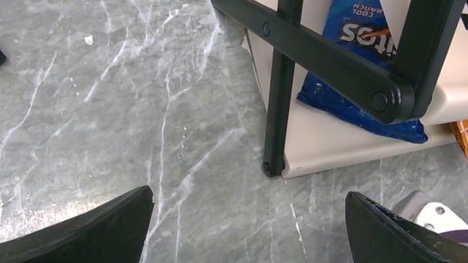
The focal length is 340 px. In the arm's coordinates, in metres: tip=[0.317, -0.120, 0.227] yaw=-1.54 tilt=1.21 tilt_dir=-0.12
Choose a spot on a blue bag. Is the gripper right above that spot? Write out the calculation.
Blue bag: pixel (365, 26)
Going straight down, the gripper lands at: (177, 230)
Offset right in the picture: about 0.194 m
Offset up in the picture: about 0.247 m
Picture right, in the arm's axes = (cos(yaw), sin(yaw)) = (cos(-1.54), sin(-1.54)) = (0.031, -1.000)
Picture up, in the arm's axes = (-sin(yaw), cos(yaw)) = (1.000, 0.031)
Move = offset right * picture right + offset up * picture up = 0.194 * (0.031, -1.000) + 0.247 * (1.000, 0.031) = (0.253, -0.186) m
Target = tip + move = (0.317, -0.120) + (0.253, -0.186) = (0.570, -0.306) m
Length of the move = sqrt(0.253^2 + (-0.186)^2) = 0.314 m
Lined up (within 0.02 m)? 0.314 >= 0.02, so no
